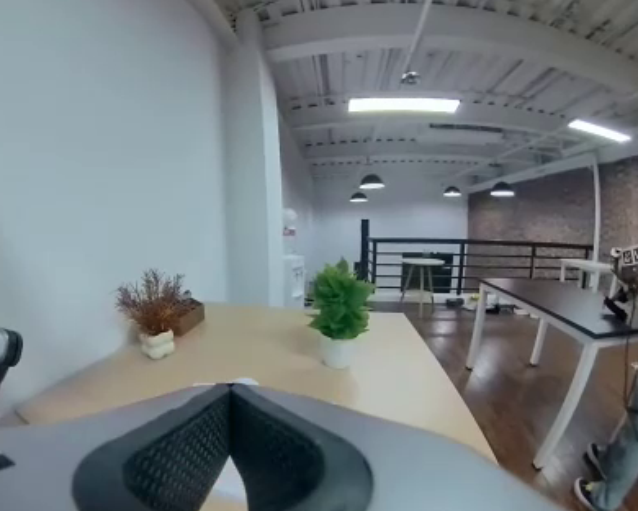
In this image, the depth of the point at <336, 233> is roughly 5571 millimeters.
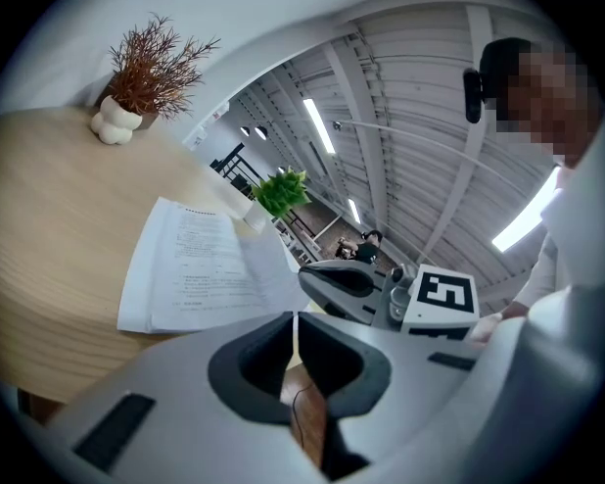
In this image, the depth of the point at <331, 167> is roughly 4186 millimeters.
